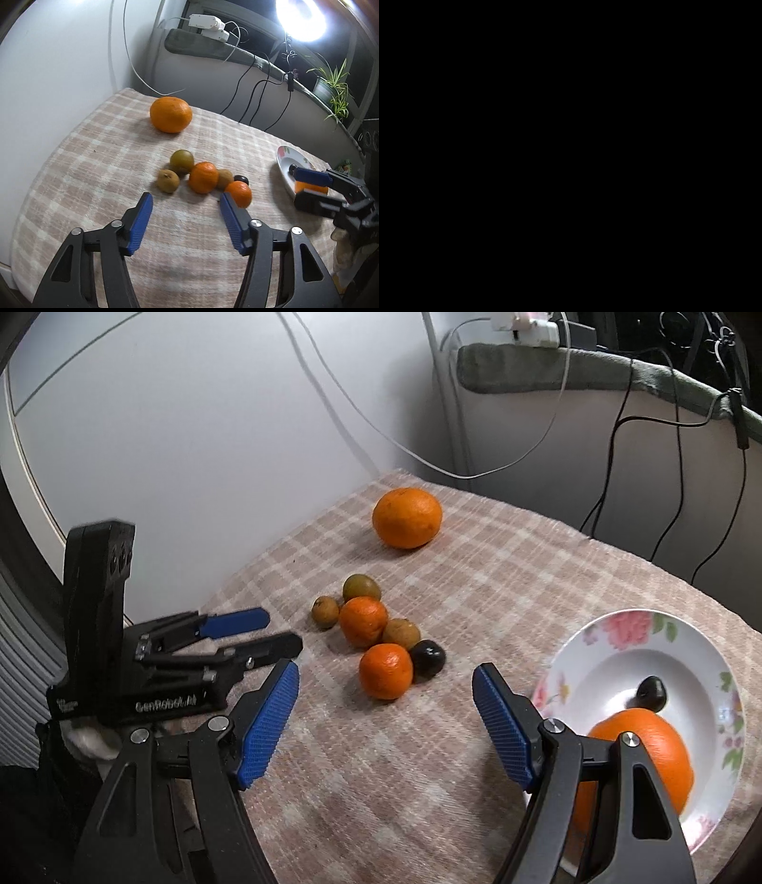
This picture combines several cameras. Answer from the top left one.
Who's closer to the camera, the large orange located at <171, 114> or the table located at <70, 170>?
Answer: In this photo, of the large orange located at <171, 114> and the table located at <70, 170>, the one closer to the camera is the table.
How far would I have to move to get from the table located at <70, 170> to the tan fruit located at <168, 181> in a straight line? I need it in centimetres. No need to be exact.
Answer: The tan fruit located at <168, 181> lies at a distance from the table located at <70, 170> of about 13cm.
Is the width of the large orange located at <171, 114> above 17cm? Return a boolean.
Answer: False
Determine the physical width of the tan fruit located at <168, 181>. I need it in centimetres. No need to be exact.
Answer: The real width of the tan fruit located at <168, 181> is roughly 3cm.
